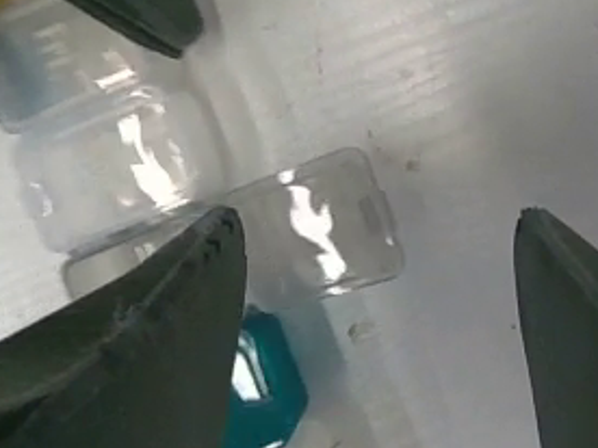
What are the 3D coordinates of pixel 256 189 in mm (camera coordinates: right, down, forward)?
(-10, -9, 207)

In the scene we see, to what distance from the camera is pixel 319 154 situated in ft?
0.67

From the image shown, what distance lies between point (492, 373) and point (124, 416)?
0.429 feet

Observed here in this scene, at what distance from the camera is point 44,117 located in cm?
19.7

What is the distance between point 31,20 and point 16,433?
0.15 m

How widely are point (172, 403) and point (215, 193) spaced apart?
108 mm

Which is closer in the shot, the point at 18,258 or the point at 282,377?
the point at 282,377

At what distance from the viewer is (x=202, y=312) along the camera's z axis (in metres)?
0.12

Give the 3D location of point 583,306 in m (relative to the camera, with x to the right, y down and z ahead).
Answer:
(0.034, 0.010, 0.098)

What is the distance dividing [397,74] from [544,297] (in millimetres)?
88

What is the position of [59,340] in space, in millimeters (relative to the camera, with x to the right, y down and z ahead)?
(-25, 12, 92)

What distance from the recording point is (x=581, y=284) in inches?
4.08

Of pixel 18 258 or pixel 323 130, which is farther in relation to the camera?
pixel 18 258

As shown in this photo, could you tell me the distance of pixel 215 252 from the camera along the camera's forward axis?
0.13m

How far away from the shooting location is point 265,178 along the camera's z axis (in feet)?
0.68

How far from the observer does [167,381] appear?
4.02 inches

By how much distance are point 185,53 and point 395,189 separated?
2.41 inches

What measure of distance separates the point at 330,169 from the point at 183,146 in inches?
1.38

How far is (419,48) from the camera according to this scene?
193 mm

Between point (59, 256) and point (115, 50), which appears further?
point (59, 256)

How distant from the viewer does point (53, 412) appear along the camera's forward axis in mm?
70
